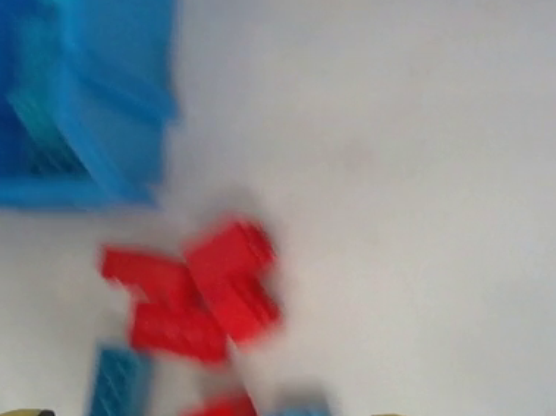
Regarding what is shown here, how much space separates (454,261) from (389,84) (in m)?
0.10

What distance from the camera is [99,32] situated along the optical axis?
11.70 inches

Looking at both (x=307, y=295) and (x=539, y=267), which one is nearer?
(x=539, y=267)

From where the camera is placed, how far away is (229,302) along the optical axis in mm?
315

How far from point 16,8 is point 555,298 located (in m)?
0.40

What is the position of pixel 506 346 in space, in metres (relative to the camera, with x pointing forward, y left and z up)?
(0.293, -0.110, -0.068)

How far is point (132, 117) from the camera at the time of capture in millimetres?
335

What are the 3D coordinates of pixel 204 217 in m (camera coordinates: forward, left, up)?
(0.362, 0.047, -0.006)

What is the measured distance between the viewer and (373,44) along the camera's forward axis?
1.115 ft

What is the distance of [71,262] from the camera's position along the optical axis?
39.5 centimetres

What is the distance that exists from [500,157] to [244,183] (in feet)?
0.46

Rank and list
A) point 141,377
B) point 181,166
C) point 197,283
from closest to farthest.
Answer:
1. point 197,283
2. point 141,377
3. point 181,166

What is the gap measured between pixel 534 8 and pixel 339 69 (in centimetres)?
10.1

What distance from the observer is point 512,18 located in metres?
0.32

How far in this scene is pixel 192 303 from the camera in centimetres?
33.9

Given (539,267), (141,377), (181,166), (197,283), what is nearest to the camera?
(539,267)

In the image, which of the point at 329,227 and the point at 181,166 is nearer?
the point at 329,227

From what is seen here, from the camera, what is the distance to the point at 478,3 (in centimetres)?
32.3

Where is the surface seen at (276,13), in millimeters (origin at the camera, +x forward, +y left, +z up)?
(365, 2, 120)

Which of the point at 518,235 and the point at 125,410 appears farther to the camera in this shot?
the point at 125,410

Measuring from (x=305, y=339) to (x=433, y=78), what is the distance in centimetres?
15.8

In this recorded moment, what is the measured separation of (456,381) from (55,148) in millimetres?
291

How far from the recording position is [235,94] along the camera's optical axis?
367 mm
